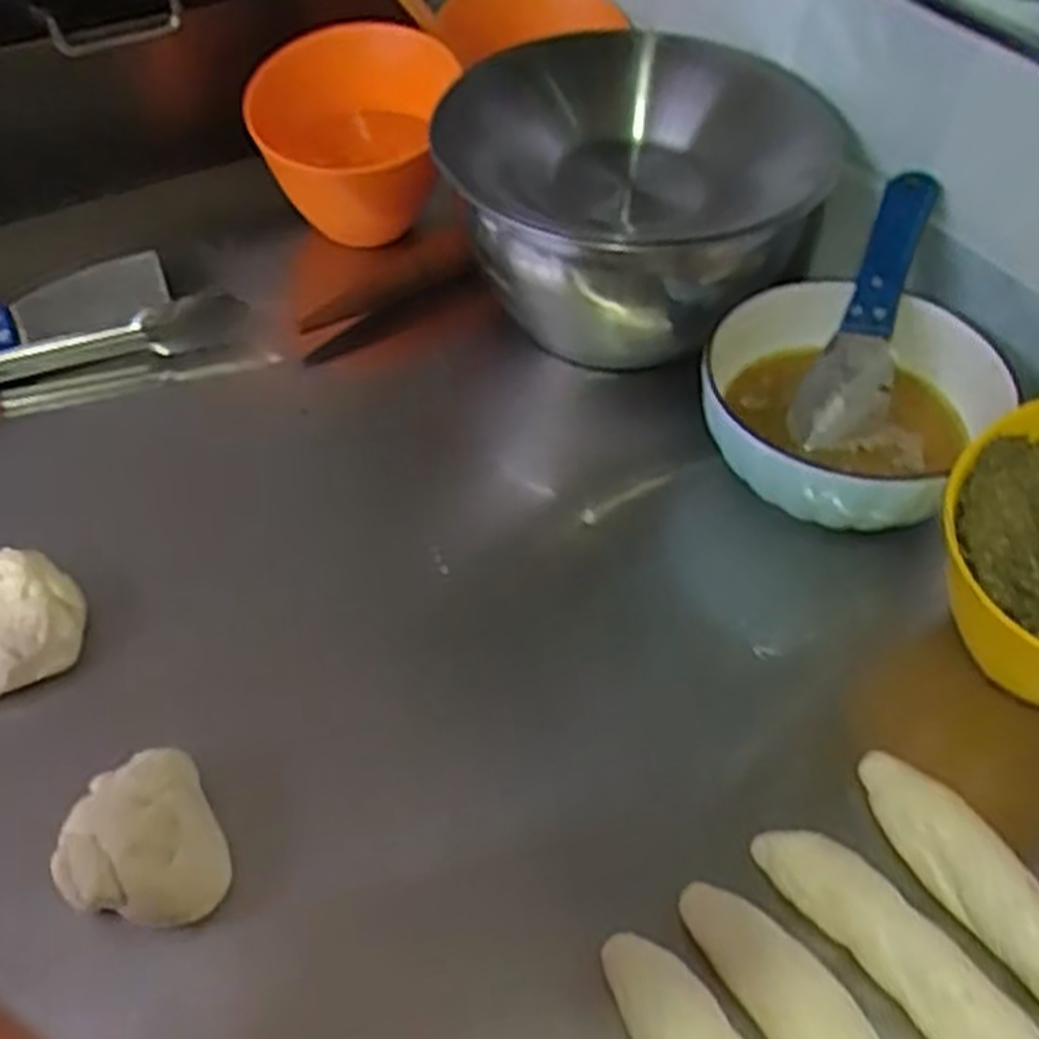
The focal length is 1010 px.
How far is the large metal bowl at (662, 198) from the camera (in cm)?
72.8
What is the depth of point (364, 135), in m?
0.750
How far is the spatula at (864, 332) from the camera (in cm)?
63.6
